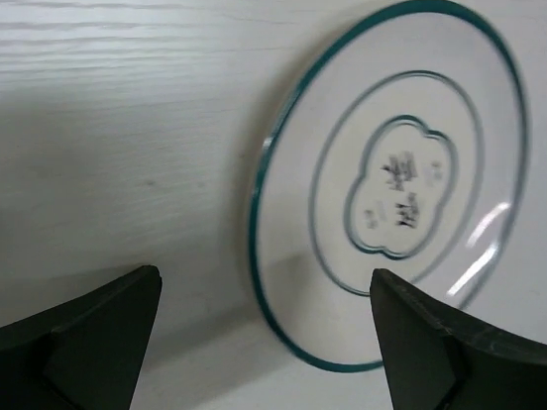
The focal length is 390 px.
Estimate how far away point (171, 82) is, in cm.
13.3
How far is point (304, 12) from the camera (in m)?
0.148
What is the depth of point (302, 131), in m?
0.164
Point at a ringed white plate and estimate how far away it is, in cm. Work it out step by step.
Position in the image: (393, 166)
Opposite edges: (300, 357), (476, 15)
Size in the image = sqrt((476 - 300)^2 + (357 - 15)^2) = 385 px
Physical size: about 19.0 cm
Distance = focal length * physical size / size in the image = 390 * 19.0 / 385 = 19.2 cm
